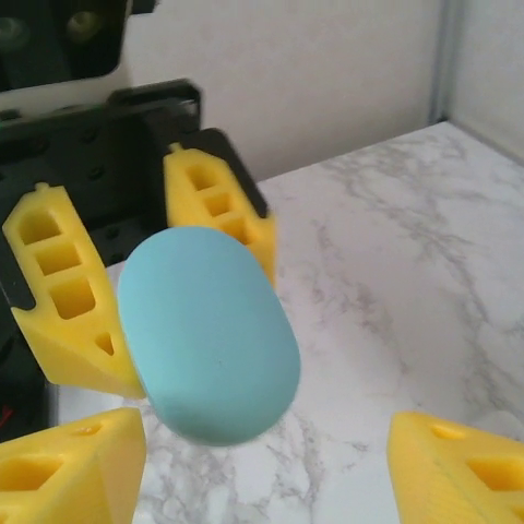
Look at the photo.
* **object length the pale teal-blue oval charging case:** 5.8 cm.
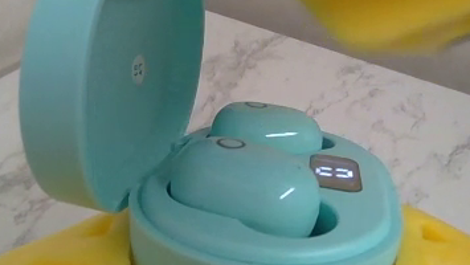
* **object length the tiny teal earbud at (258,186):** 2.1 cm.
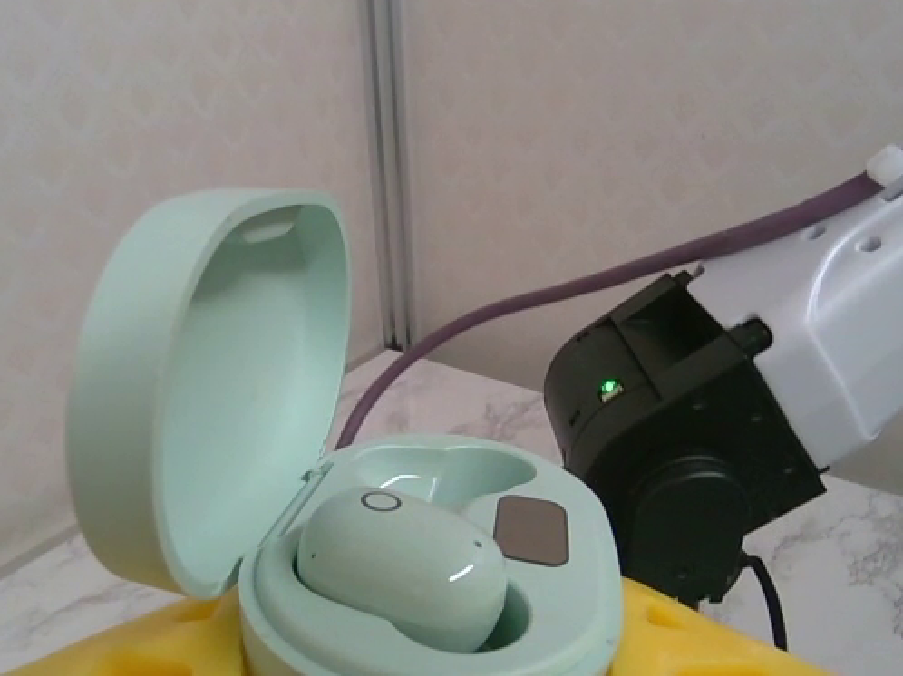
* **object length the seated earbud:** 2.1 cm.
